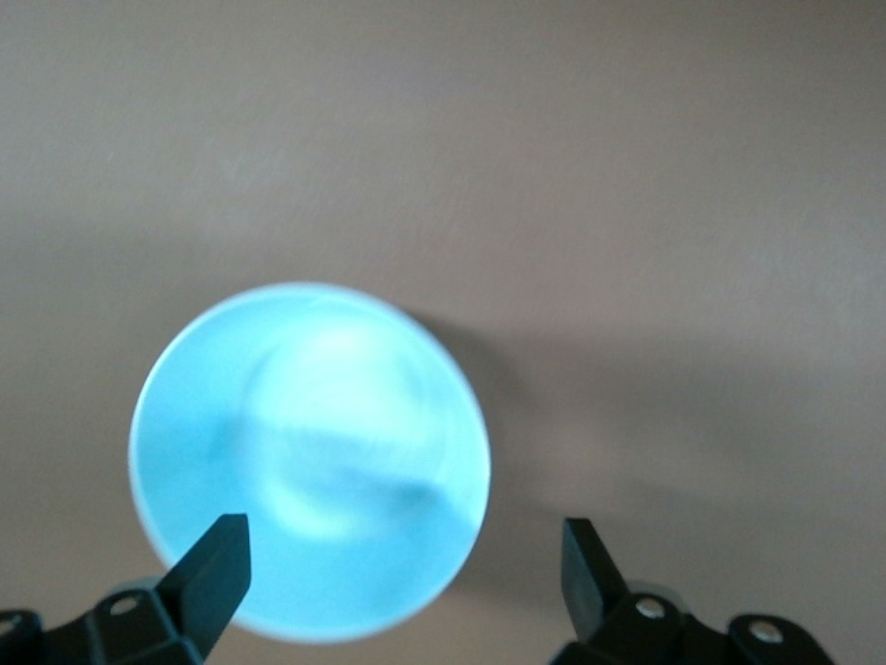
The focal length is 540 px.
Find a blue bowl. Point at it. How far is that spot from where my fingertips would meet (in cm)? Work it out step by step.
Where the fingertips would meet: at (411, 529), depth ≈ 16.4 cm
Blue bowl: at (302, 409), depth ≈ 21.0 cm
Forward = object depth − fingertip depth = 21.0 − 16.4 = 4.6 cm
Right of the fingertips ≈ -4.6 cm
Down from the fingertips ≈ -3.0 cm
Straight-line distance = √(forward² + right² + down²) = √(4.6² + (-4.6)² + (-3.0)²) = 7.2 cm
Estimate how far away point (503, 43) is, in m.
0.20
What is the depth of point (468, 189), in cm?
20.2
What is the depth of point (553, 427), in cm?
21.1
